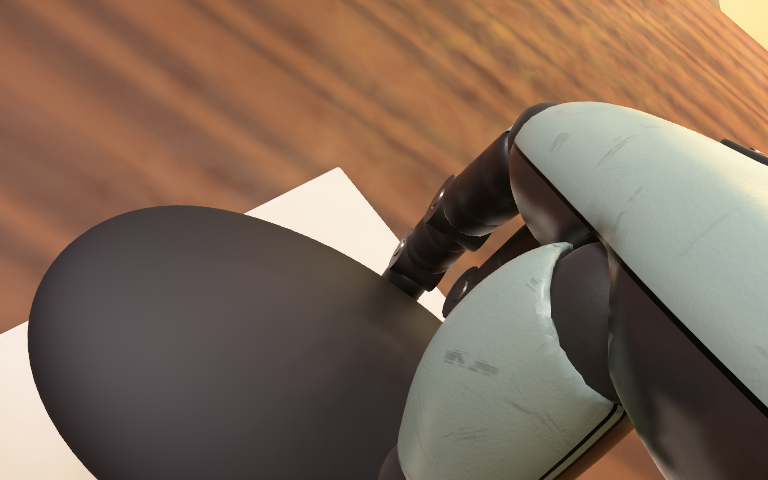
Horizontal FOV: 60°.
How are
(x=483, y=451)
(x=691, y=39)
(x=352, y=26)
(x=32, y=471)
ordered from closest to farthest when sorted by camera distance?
1. (x=483, y=451)
2. (x=32, y=471)
3. (x=352, y=26)
4. (x=691, y=39)

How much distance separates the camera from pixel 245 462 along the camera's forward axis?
14.9 cm

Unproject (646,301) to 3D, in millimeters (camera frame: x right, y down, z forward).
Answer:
(29, 7, 75)

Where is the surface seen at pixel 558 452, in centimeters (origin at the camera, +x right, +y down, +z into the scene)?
(2.4, 2.9, 9.1)

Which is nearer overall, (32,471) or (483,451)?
(483,451)

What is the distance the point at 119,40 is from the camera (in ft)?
1.072

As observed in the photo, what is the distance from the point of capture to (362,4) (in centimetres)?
45.5

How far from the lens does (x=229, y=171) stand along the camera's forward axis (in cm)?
32.1

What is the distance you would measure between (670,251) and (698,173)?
0.57 inches

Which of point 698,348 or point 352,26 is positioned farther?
point 352,26

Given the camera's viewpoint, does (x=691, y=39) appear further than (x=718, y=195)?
Yes

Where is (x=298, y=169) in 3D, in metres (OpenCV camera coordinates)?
(-0.044, -0.036, 0.346)

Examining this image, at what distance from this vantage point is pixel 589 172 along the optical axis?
9.9 cm

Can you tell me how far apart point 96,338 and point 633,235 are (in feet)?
0.399

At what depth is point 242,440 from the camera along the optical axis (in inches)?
5.93

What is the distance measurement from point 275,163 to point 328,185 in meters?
0.029

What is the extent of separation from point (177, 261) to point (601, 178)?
0.369 ft

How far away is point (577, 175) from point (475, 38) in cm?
43.9

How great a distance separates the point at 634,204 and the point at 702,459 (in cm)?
3.3

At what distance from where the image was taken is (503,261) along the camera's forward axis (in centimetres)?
16.2

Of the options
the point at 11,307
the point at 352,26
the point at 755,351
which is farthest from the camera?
the point at 352,26

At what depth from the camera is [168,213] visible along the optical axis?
0.602 feet

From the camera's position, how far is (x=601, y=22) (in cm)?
66.4
